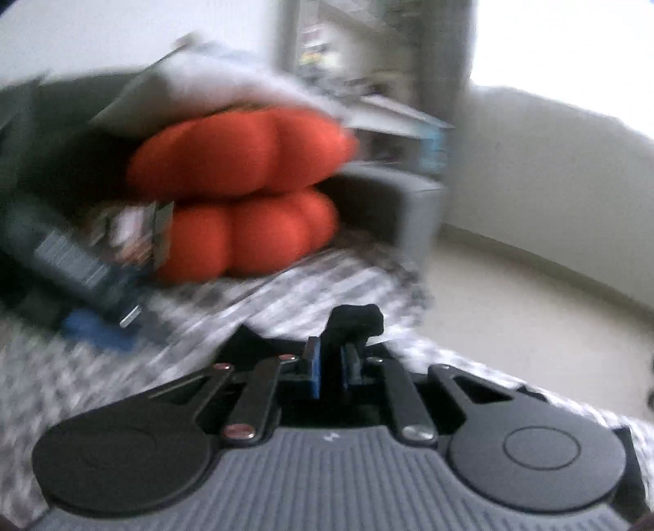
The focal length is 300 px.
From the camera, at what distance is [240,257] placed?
388 millimetres

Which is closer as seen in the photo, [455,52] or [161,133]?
[161,133]

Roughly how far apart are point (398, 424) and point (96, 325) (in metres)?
0.207

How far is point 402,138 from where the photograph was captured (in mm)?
1676

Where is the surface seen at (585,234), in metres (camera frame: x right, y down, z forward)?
(1.570, -0.222, 1.348)

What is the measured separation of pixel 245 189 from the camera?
0.392 meters

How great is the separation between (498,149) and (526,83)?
19.71 inches

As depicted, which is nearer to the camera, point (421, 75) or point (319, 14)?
point (319, 14)

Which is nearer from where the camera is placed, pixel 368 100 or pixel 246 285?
pixel 246 285

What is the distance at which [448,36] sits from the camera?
4.369 ft

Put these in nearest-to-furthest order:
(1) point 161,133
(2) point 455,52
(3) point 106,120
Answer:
1. (1) point 161,133
2. (3) point 106,120
3. (2) point 455,52

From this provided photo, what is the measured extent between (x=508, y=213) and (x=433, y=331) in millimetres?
1137

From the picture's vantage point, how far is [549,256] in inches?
60.78

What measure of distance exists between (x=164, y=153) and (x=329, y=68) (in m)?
1.084

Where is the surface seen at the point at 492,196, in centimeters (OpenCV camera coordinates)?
(104.1, -46.9, 168.4)

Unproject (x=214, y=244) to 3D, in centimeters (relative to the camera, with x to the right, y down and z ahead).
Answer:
(-14.7, -3.3, 37.3)

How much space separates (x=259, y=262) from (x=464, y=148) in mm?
1792

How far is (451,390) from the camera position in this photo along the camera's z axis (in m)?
0.069

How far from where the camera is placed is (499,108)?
1.459 metres

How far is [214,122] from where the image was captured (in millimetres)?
341

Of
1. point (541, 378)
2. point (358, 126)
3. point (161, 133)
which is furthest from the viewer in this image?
point (358, 126)

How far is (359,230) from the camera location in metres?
0.556

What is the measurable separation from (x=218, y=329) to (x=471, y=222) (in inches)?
74.88
